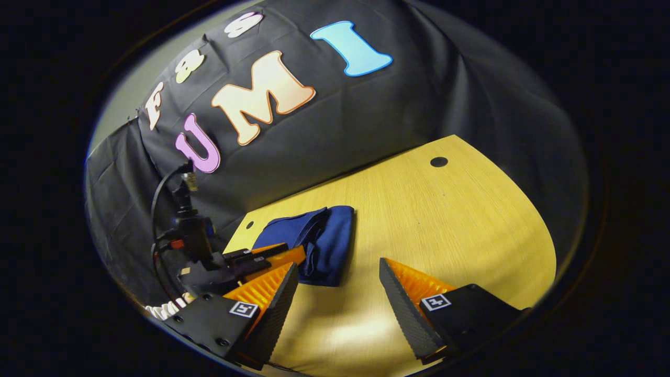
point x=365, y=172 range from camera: 62.2 centimetres.
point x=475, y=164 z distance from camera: 35.7 centimetres.
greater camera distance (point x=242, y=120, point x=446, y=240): Point x=242, y=120.
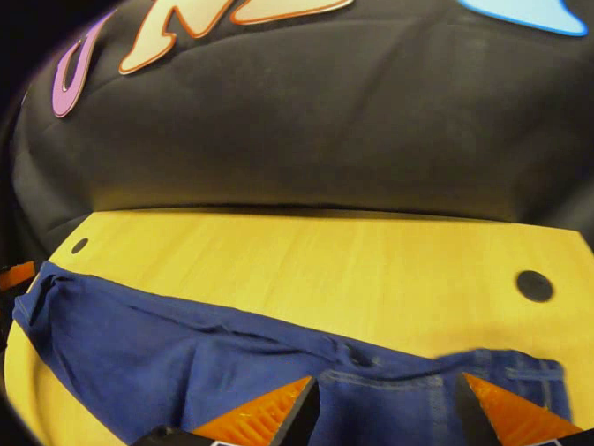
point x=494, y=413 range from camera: 6.7 centimetres.
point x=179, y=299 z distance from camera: 32.7 centimetres.
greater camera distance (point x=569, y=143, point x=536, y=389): Point x=569, y=143.
